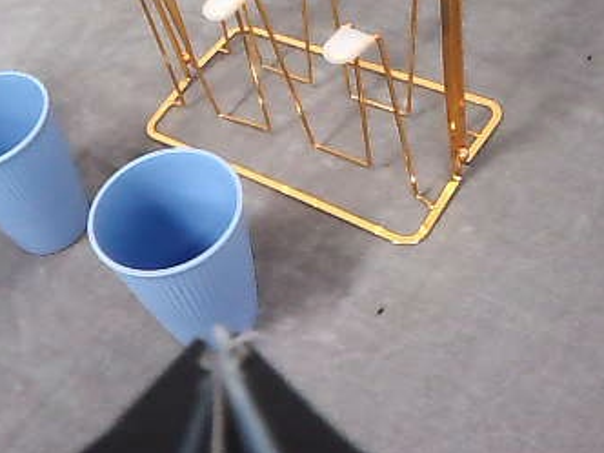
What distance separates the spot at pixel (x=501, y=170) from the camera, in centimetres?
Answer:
53.0
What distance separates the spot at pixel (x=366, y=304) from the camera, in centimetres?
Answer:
49.0
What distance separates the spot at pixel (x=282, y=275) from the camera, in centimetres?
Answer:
51.2
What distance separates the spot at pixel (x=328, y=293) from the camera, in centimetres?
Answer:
49.9
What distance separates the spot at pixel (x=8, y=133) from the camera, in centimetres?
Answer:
53.7
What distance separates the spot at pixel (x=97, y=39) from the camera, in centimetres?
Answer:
67.4
